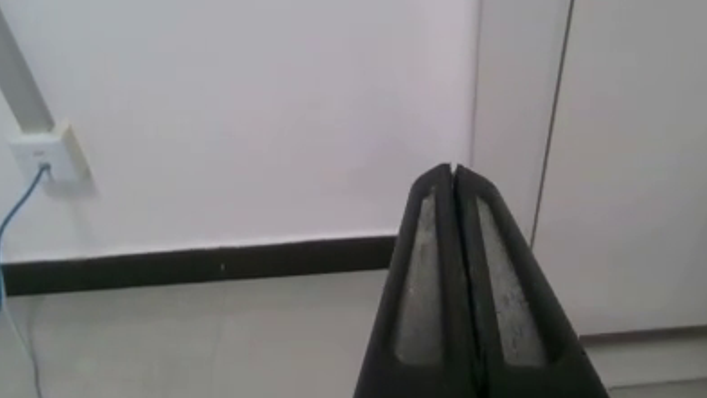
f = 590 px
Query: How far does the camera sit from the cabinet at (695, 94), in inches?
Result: 17.7 in
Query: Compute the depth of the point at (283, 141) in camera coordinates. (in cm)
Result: 76.0 cm
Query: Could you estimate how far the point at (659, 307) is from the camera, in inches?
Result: 24.8 in
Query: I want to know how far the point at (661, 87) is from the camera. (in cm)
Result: 44.4 cm
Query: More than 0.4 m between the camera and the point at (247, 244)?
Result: Yes
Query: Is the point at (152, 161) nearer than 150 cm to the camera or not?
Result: Yes
